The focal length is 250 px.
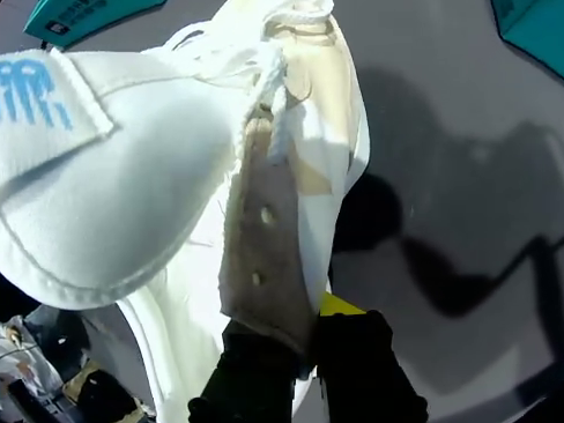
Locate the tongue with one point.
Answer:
[47,110]

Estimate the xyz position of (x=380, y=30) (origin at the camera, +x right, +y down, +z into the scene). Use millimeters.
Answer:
(81, -155, 155)

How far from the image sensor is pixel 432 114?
0.503 ft

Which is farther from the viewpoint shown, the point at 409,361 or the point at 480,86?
the point at 409,361

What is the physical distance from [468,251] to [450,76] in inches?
5.79

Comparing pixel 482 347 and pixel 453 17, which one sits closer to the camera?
pixel 453 17

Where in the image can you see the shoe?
(176,155)

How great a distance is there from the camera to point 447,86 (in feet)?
0.48

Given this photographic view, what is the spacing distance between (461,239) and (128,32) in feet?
1.50

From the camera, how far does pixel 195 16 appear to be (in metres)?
0.20

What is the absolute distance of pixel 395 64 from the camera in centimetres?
15.6

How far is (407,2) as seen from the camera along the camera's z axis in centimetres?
14.3

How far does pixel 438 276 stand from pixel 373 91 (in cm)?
15.7

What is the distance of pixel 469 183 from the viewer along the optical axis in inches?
5.92

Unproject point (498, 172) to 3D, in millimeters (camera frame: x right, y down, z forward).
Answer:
(178, -31, 142)

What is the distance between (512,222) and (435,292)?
9.6cm

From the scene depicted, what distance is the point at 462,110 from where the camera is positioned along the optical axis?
0.477 feet

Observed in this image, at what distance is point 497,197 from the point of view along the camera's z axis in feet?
0.47
